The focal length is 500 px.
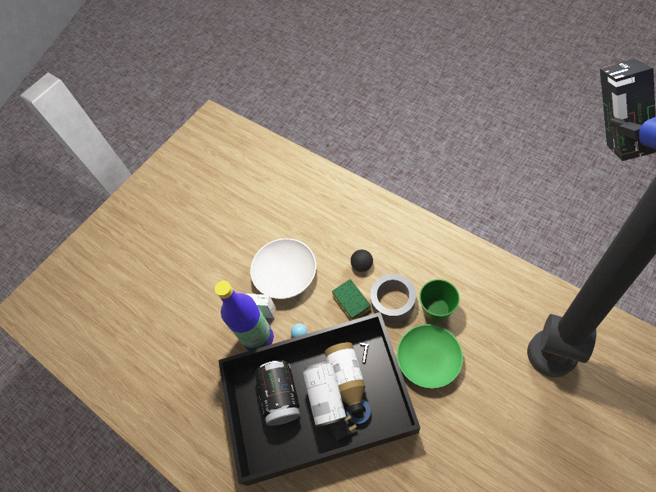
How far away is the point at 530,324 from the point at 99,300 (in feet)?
3.534

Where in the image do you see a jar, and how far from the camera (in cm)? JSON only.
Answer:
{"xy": [277, 393], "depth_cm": 107.0}

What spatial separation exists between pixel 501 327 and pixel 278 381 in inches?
20.77

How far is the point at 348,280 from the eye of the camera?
1.238 metres

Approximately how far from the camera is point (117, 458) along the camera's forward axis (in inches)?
80.16

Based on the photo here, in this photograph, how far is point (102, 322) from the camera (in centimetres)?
128.6

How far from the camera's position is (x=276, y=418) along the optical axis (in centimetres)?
105.1

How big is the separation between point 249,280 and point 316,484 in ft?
1.666

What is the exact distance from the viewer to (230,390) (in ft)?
3.692

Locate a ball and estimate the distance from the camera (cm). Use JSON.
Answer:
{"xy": [362, 260], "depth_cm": 123.1}

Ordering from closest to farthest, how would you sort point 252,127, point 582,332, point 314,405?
point 582,332 → point 314,405 → point 252,127

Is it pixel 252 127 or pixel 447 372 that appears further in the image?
pixel 252 127

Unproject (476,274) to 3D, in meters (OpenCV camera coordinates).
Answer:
(0.365, 0.070, 1.241)

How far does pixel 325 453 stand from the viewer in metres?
1.011

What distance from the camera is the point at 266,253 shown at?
129.8cm

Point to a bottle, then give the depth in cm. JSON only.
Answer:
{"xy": [347, 375], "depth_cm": 107.8}

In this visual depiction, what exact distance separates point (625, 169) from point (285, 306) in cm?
200.3

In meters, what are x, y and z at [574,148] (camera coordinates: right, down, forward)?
(1.231, -0.485, 2.515)

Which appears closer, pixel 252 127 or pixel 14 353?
pixel 252 127

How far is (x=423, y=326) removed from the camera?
116.1 centimetres
